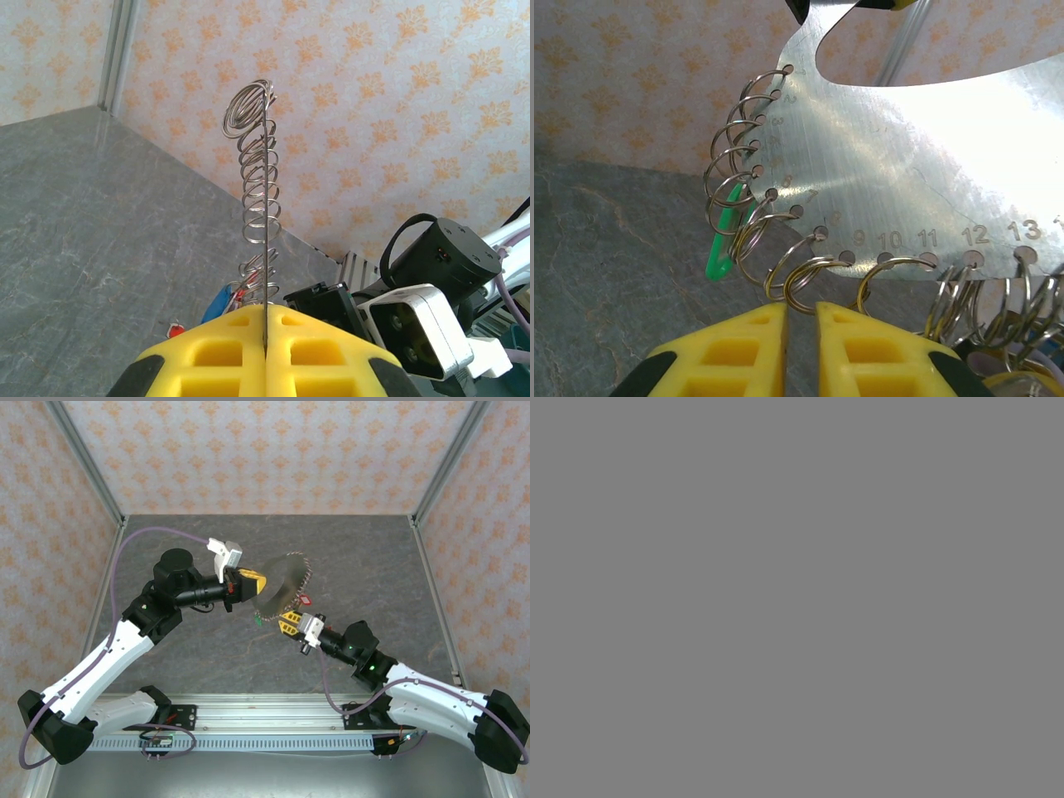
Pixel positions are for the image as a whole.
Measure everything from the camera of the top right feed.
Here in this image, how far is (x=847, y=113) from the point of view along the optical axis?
3.70 inches

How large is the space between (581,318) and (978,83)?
1.284 ft

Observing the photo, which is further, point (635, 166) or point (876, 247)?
point (635, 166)

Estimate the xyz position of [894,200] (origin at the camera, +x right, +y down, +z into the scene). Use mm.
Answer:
(23, 1, 82)

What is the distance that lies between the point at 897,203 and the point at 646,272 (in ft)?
1.33

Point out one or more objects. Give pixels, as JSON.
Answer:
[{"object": "green key", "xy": [726, 240]}, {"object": "split ring", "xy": [803, 279]}]

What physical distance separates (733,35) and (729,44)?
0.02 m

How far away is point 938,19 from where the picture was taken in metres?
0.76

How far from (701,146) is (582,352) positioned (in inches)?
20.08

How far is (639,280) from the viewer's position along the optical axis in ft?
1.29

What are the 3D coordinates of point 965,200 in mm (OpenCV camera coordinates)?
(38, 1, 76)

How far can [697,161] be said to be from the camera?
75.1 centimetres

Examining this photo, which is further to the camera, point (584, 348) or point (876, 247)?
point (584, 348)

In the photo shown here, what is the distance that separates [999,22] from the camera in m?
0.64

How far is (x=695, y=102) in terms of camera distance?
0.68 metres

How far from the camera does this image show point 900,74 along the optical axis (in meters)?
0.85

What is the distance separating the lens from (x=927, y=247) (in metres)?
0.08

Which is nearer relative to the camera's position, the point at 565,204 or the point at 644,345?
the point at 644,345
